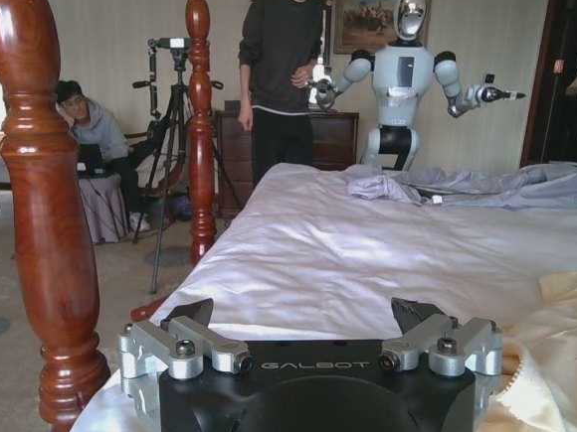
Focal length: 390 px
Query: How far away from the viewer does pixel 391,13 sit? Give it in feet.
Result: 11.2 ft
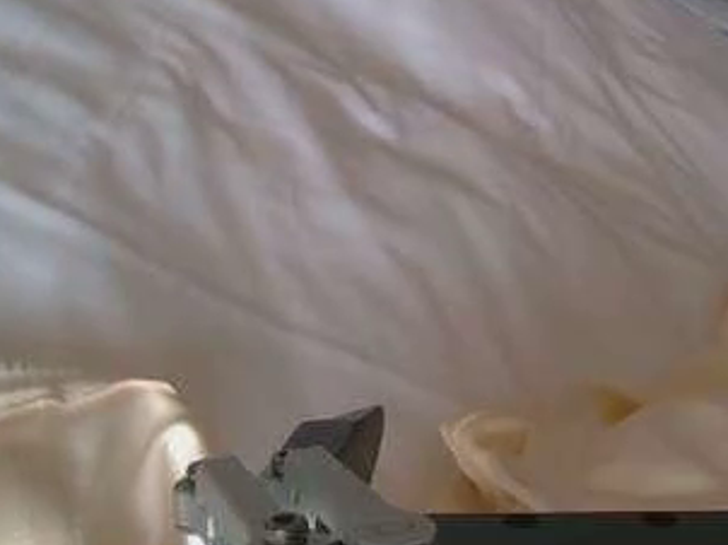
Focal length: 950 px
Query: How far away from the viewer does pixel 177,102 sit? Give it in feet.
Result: 1.3 ft
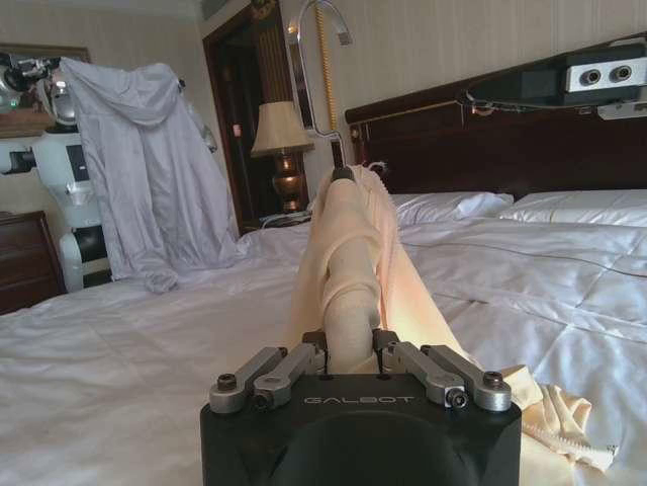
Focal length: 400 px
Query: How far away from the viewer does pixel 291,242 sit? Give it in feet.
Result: 4.9 ft
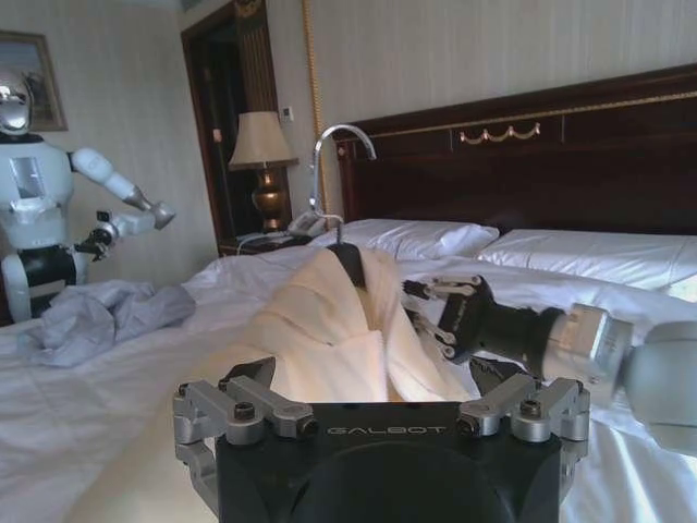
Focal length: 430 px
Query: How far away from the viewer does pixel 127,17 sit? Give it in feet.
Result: 10.5 ft
